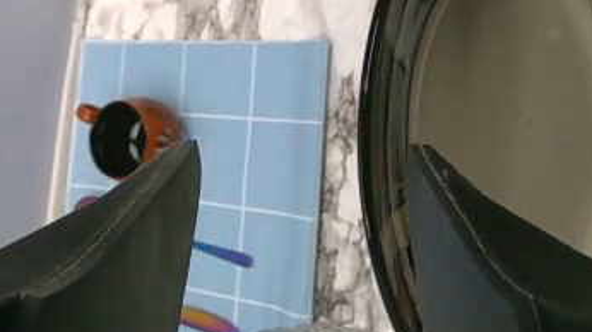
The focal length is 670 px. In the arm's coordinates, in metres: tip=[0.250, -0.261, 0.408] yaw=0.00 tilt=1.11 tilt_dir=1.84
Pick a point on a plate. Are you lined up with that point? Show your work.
Plate: pixel (534, 74)
Where the gripper would land if lowered straight down: (573, 177)
Offset right in the image ≈ 0.021 m, after correcting for the viewing angle (in raw pixels, the point is left of the landing spot)
Offset up in the image ≈ 0.040 m
Image right, in the arm's axes = (cos(yaw), sin(yaw)) = (cos(0.00), sin(0.00)) = (1.000, 0.000)
Image up, in the arm's axes = (-sin(yaw), cos(yaw)) = (0.000, 1.000)
Move = offset right · image right + offset up · image up = 0.021 · (1.000, 0.000) + 0.040 · (0.000, 1.000) = (0.021, 0.040) m
New position = tip + move = (0.250, -0.261) + (0.021, 0.040) = (0.271, -0.221) m
Distance to move = √(0.021² + 0.040²) = 0.045 m
Lined up (within 0.02 m)? 0.045 ≥ 0.02, so no
